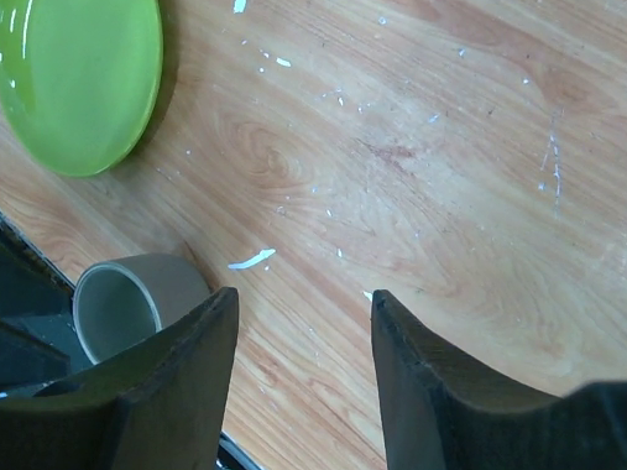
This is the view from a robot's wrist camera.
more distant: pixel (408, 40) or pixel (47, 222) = Pixel (47, 222)
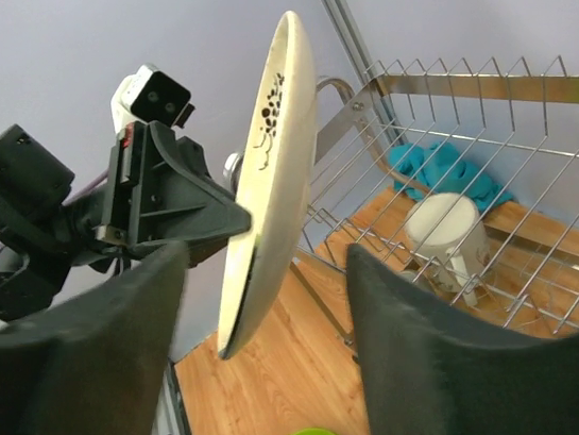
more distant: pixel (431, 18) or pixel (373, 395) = Pixel (431, 18)
